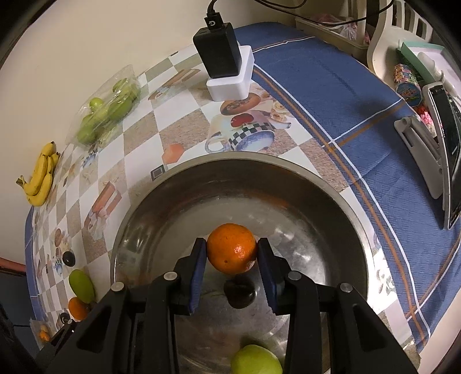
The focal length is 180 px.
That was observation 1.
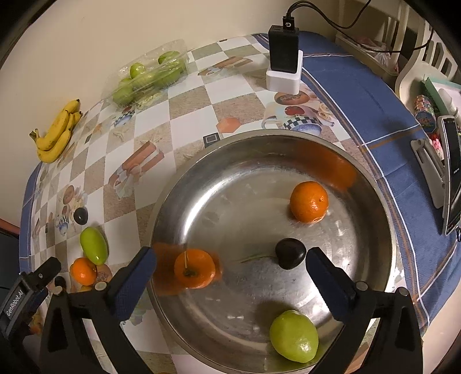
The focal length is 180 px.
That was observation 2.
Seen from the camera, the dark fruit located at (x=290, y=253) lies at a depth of 13 centimetres.
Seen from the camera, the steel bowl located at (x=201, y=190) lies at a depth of 18 centimetres.
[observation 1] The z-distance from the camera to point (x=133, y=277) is 15 centimetres.
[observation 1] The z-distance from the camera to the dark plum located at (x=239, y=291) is 12 centimetres.
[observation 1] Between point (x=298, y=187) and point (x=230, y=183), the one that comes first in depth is point (x=298, y=187).
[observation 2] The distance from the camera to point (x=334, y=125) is 18 centimetres.
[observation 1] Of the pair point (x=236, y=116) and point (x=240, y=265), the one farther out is point (x=236, y=116).
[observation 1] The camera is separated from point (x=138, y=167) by 21 centimetres.
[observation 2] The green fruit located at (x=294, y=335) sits 10 centimetres from the camera.
